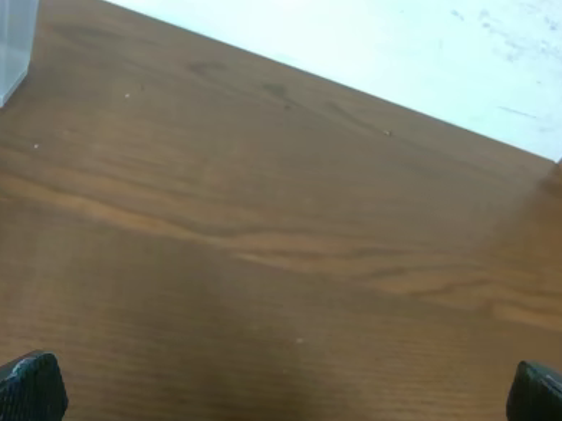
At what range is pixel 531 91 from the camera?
2.062ft

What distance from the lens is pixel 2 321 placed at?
0.750 feet

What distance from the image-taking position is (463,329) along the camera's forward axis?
350 mm

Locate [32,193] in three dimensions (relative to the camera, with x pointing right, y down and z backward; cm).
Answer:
(-15.8, -1.1, -29.5)

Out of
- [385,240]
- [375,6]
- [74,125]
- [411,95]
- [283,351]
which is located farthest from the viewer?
[411,95]

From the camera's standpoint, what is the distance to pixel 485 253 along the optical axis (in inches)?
17.33

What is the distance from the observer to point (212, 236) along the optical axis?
32.6 centimetres

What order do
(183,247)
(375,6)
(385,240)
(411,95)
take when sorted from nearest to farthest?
1. (183,247)
2. (385,240)
3. (375,6)
4. (411,95)

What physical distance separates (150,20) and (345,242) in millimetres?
357

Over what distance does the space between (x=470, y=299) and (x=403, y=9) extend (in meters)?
0.359

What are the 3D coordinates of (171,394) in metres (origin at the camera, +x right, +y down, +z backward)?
(-0.056, 0.094, -0.234)

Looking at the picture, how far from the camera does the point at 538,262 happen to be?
466mm

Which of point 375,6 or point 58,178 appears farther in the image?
point 375,6

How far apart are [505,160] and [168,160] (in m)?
0.470

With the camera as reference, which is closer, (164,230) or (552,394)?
(552,394)

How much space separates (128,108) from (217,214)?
13.4cm

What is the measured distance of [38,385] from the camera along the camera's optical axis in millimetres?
88

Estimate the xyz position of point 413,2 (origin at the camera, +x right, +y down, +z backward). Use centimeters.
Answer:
(15.5, -24.4, -55.3)

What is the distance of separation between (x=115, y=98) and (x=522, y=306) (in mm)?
395

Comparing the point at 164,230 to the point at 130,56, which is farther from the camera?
the point at 130,56

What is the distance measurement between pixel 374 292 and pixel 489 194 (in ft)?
0.882

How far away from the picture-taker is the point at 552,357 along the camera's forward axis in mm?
367

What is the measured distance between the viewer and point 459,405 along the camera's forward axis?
11.63 inches
